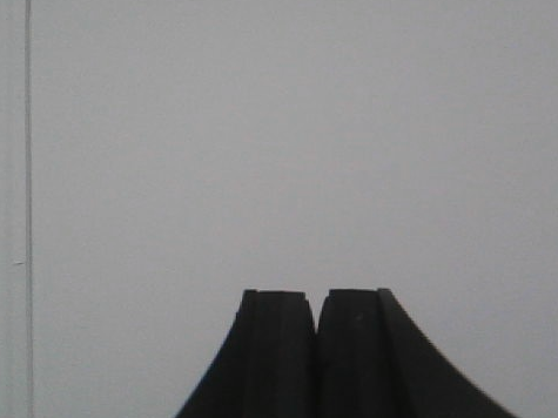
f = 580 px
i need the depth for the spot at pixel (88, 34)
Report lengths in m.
1.050
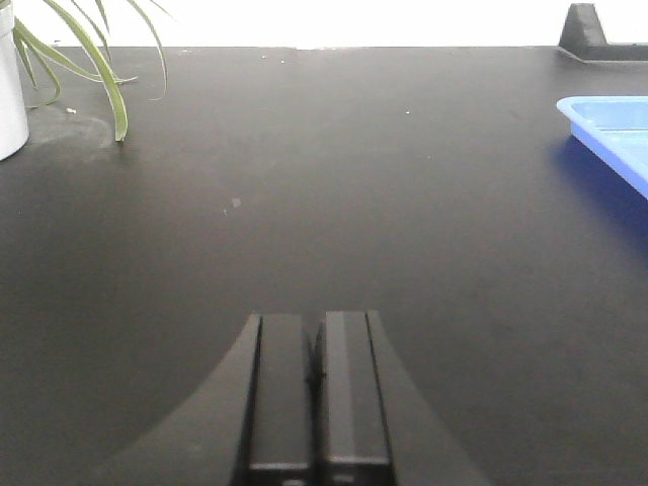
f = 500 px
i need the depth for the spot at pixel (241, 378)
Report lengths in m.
0.091
